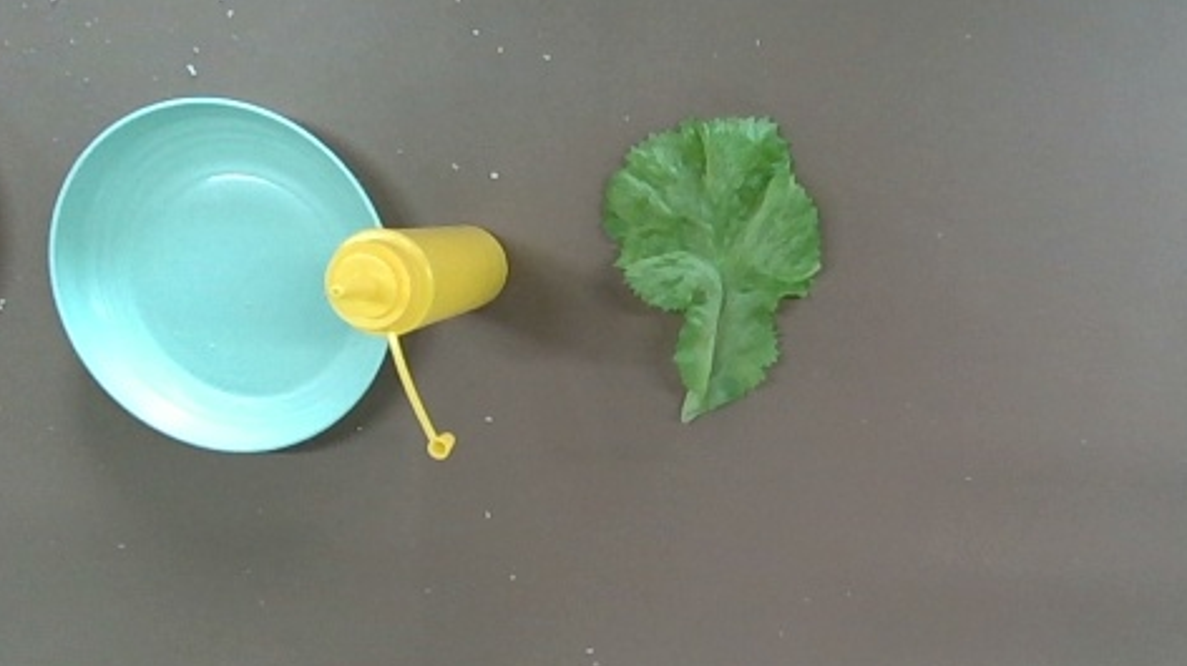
(1) Wider than 2.4 inches? I mean the lettuce leaf. True or false?
Solution: true
(2) What distance separates the mint-green plate seen at 204,212 from the lettuce leaf seen at 707,207? Give it in inches. Roughly is fine. Tell me briefly.
Solution: ~11 inches
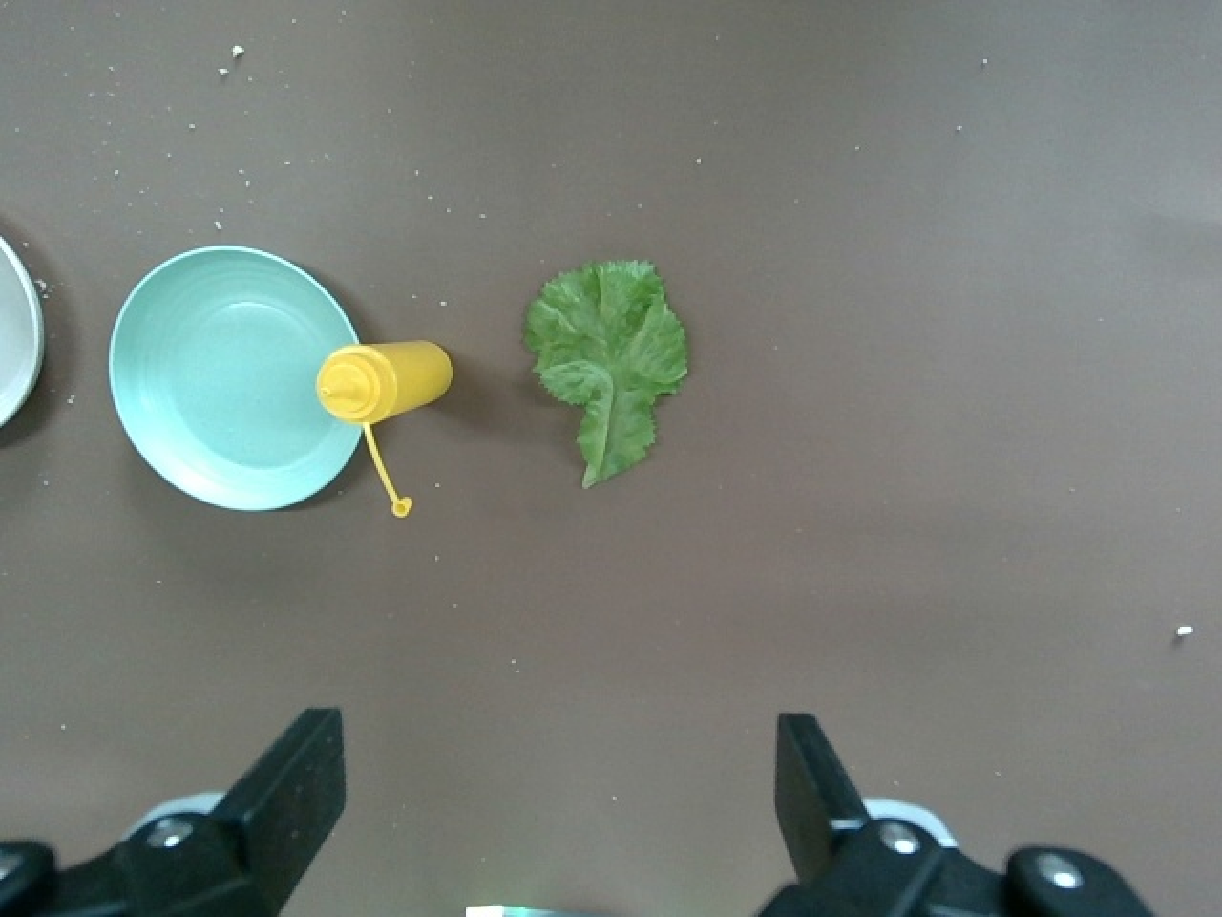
(3) What distance separates the lettuce leaf seen at 604,335 from the mint-green plate seen at 222,339? Give it in inches. Roughly is fine. Tell me briefly.
Solution: ~12 inches
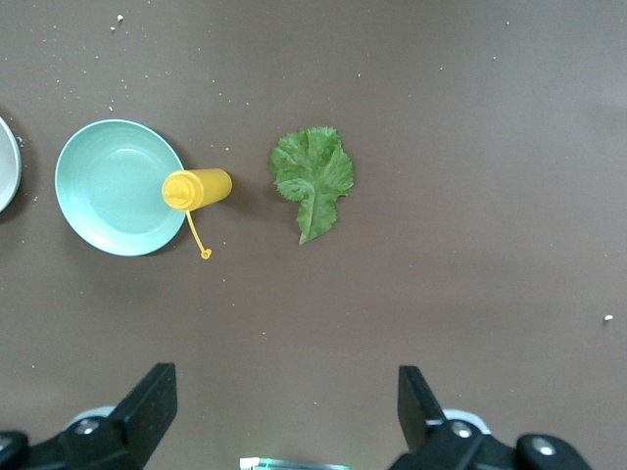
(4) What distance separates the yellow squeeze bottle seen at 188,190 from the lettuce leaf seen at 310,165? Give it in inches. Roughly is fine. Tell me briefly.
Solution: ~8 inches
